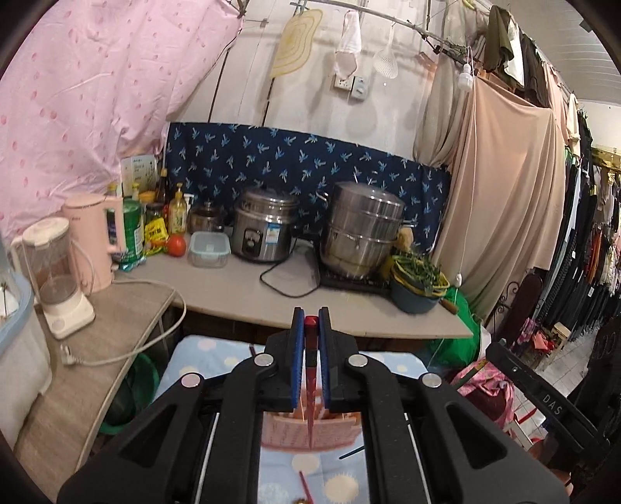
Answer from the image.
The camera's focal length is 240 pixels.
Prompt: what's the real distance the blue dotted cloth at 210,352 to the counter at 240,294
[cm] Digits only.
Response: 22.4

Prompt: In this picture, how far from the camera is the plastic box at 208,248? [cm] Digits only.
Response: 76.6

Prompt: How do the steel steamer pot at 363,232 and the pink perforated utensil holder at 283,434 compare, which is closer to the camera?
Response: pink perforated utensil holder

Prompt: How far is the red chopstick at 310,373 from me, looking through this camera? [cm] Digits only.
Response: 11.3

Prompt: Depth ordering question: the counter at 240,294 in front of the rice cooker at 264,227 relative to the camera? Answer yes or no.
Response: yes

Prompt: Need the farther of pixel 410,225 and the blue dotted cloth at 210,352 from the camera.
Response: pixel 410,225

